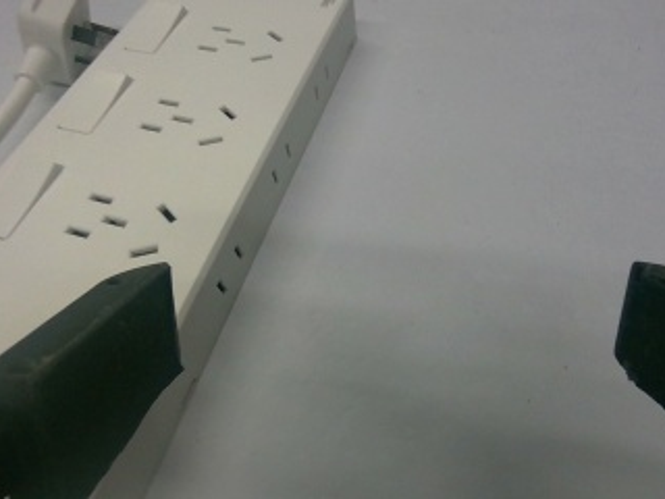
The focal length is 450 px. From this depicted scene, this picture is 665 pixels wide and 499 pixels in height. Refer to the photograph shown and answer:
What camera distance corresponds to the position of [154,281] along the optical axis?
0.266 ft

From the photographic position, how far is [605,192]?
158 millimetres

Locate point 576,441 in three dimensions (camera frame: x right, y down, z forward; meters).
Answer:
(0.066, 0.052, 0.118)

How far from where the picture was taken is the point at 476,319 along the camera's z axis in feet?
0.451

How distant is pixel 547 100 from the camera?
7.18 inches

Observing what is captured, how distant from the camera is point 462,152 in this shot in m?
0.172

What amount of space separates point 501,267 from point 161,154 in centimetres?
11.7

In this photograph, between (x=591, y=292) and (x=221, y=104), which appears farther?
(x=221, y=104)

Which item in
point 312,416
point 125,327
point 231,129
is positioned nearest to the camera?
point 125,327

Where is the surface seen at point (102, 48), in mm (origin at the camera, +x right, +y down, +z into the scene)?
(-99, -87, 198)

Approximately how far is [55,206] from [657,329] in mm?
159

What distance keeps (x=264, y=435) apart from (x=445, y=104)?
0.467 feet

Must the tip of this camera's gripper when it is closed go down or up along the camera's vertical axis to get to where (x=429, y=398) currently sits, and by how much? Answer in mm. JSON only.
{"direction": "down", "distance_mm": 34}

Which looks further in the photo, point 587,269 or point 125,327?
point 587,269

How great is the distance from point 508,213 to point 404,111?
62 millimetres

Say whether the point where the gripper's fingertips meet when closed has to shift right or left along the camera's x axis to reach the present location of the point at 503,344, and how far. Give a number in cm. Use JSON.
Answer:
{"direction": "right", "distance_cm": 3.8}

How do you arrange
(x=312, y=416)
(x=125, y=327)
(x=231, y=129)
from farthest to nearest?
(x=231, y=129) > (x=312, y=416) > (x=125, y=327)

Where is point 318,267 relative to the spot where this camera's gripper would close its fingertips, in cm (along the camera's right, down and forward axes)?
(-1.8, -0.3, 3.9)

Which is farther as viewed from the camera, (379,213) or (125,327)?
(379,213)

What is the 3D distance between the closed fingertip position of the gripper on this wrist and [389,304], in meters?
0.032

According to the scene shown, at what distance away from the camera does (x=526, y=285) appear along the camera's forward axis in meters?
0.142

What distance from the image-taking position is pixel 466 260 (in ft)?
0.486

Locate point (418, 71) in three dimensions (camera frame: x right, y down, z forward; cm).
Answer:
(3.8, -7.8, 19.7)

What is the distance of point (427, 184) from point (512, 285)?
0.158 ft

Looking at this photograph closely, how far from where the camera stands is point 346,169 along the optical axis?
0.172 metres

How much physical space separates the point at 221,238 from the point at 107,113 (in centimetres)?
7.1

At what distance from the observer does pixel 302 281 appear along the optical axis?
0.488 feet
